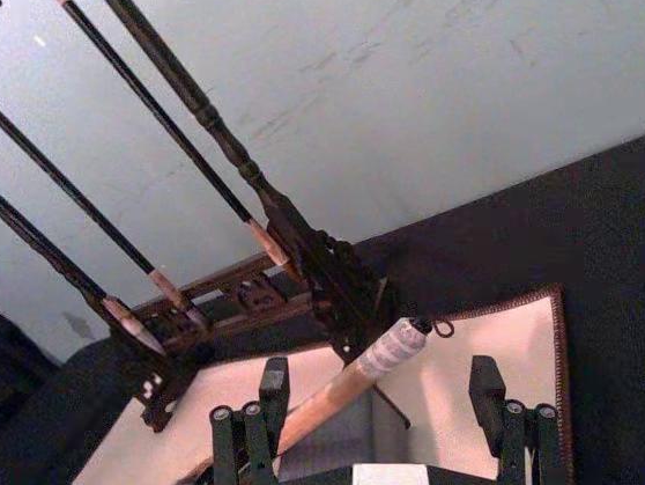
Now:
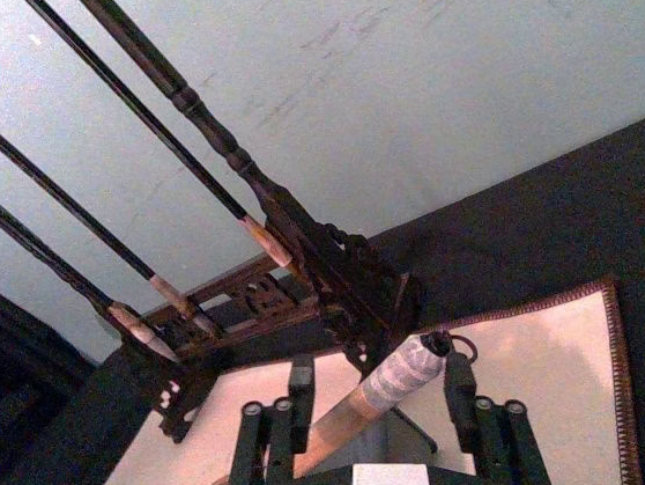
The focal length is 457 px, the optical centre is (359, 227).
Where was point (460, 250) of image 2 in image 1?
[432, 260]
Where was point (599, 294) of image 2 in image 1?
[547, 299]
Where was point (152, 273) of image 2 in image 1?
[151, 268]
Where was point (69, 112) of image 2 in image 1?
[65, 111]
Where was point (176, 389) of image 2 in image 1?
[158, 381]
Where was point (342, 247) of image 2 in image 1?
[332, 251]
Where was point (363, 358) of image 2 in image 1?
[346, 349]
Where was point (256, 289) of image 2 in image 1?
[249, 287]
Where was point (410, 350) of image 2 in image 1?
[401, 329]
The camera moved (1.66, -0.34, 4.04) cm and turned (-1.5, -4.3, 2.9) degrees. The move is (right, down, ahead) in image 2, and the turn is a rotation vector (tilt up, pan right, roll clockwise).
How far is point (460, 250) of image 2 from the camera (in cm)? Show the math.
Same point in image 1: (432, 260)
Lens distortion: small
Corrected for the turn = (432, 260) rotated by (1.5, 4.3, -2.9) degrees = (469, 244)
Disparity in x = 469 - 460 = 9 px, too small to triangulate
Depth ≈ 34.8 cm
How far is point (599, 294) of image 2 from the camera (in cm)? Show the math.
Same point in image 1: (547, 299)
Lens distortion: small
Corrected for the turn = (547, 299) rotated by (1.5, 4.3, -2.9) degrees = (591, 278)
Disparity in y = 278 - 294 = -16 px
Pixels from centre = 278 - 227 = 51 px
Depth = (focal length * move down - pixels from centre * move ahead) / disparity = (457 * (-0.34) - 51 * 4.04) / (-16) = (-155.38 - 206.04) / (-16) = -361.42 / (-16) = 22.6 cm
